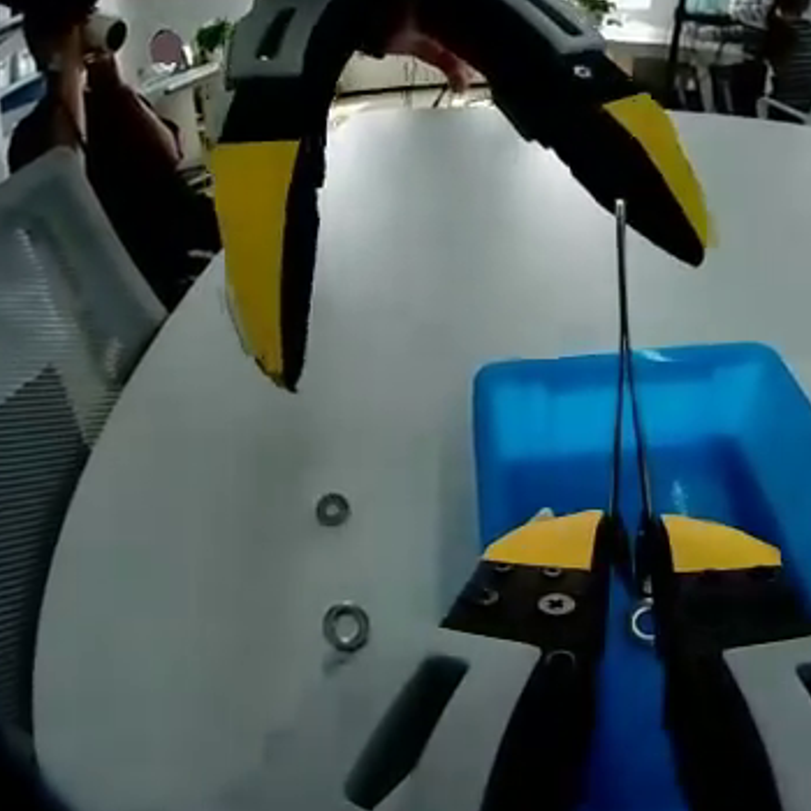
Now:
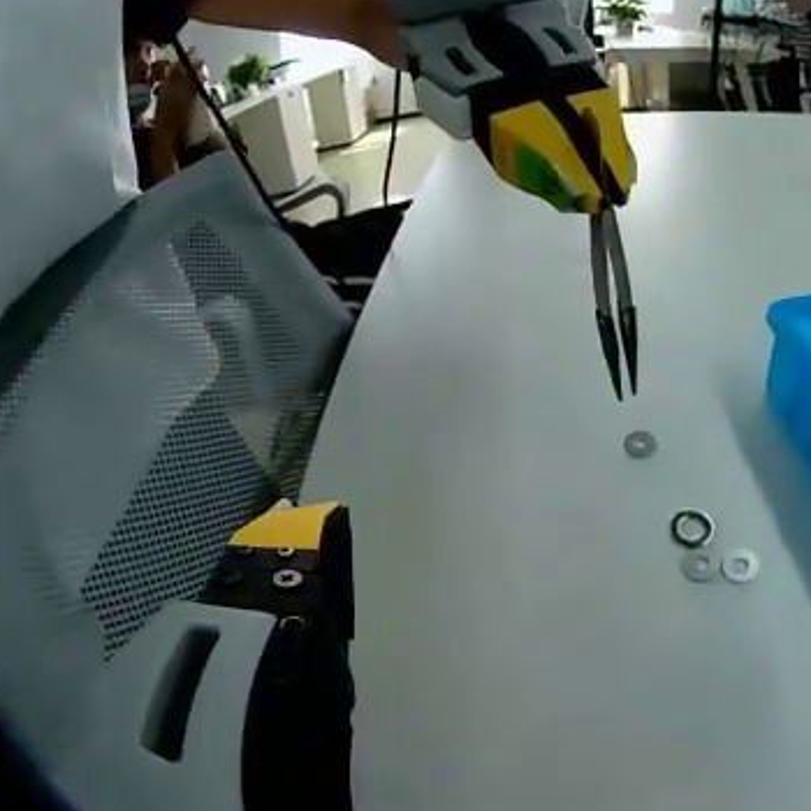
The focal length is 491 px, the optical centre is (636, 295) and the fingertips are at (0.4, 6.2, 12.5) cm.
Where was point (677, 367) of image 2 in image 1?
[413, 418]
